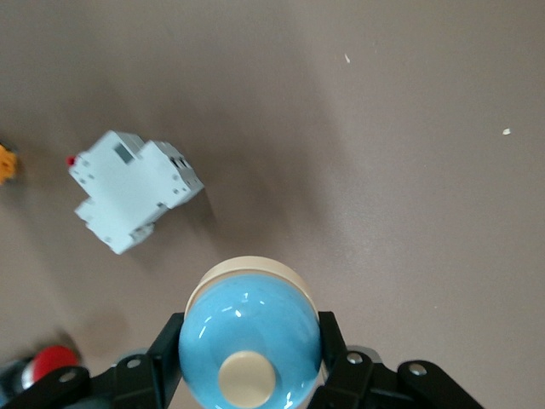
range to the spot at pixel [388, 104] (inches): 9.5
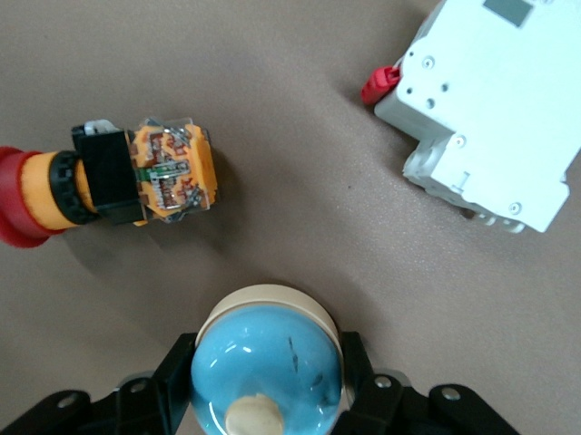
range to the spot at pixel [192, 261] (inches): 6.1
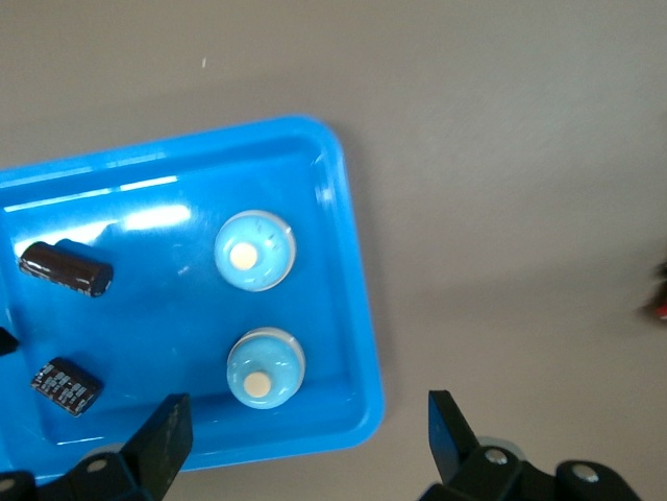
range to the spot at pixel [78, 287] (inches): 12.3
